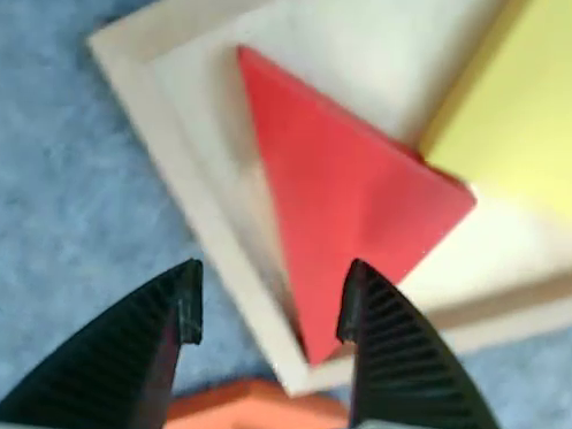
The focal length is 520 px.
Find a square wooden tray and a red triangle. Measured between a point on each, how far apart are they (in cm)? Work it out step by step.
Square wooden tray: at (188, 168), depth ≈ 13.3 cm
Red triangle: at (336, 190), depth ≈ 12.9 cm
Gap across the image ≈ 3.8 cm
Depth gap = 13.3 - 12.9 = 0.4 cm
Distance = sqrt(gap across the image^2 + depth gap^2) = sqrt(3.8^2 + 0.4^2) = 3.8 cm
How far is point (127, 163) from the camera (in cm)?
13.8
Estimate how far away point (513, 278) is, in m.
0.145
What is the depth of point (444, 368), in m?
0.087
